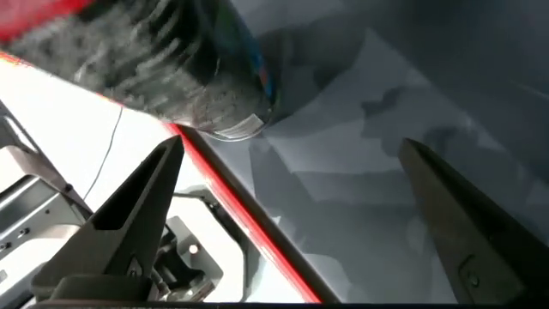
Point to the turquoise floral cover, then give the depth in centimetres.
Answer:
No turquoise floral cover visible.
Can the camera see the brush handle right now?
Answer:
No.
